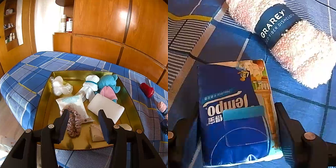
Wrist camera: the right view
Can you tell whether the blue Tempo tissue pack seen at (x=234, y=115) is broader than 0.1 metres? nope
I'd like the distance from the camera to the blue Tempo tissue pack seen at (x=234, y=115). The depth of the blue Tempo tissue pack seen at (x=234, y=115) is 0.093 metres.
